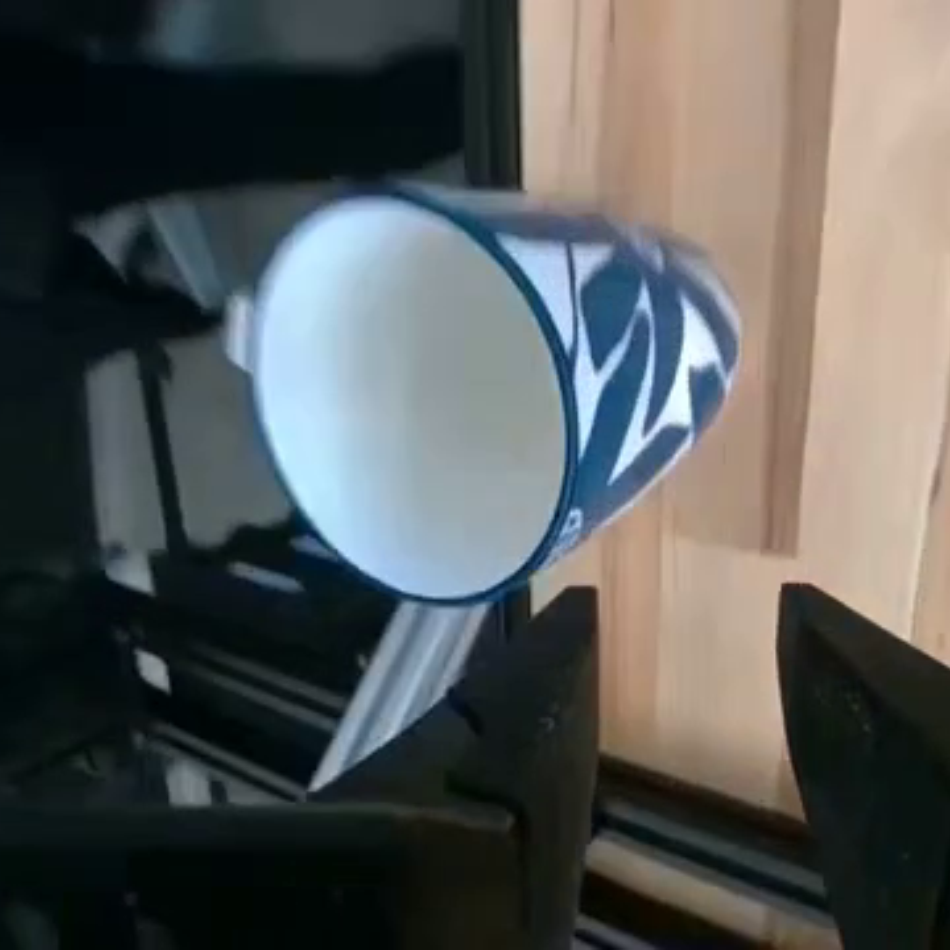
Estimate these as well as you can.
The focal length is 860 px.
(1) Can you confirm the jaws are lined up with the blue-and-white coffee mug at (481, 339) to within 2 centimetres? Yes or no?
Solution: No.
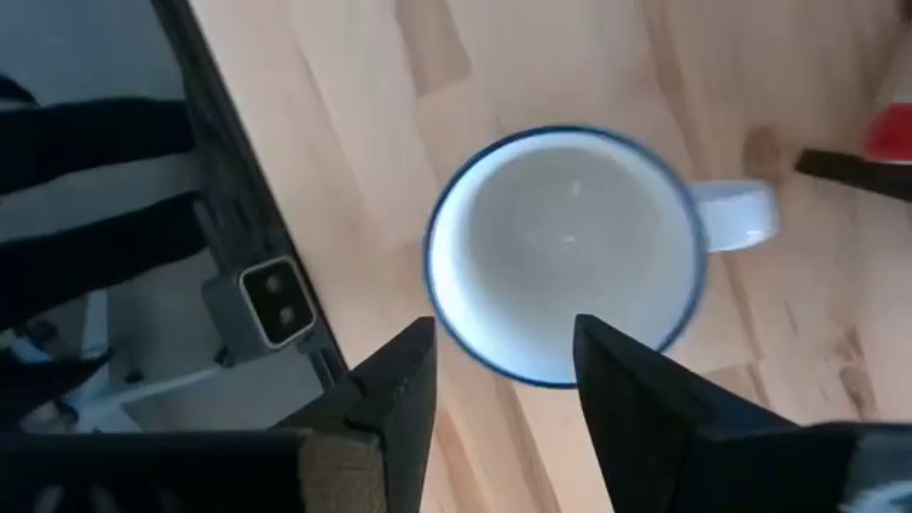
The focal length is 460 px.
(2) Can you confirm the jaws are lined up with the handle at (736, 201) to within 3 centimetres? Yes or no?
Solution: No.
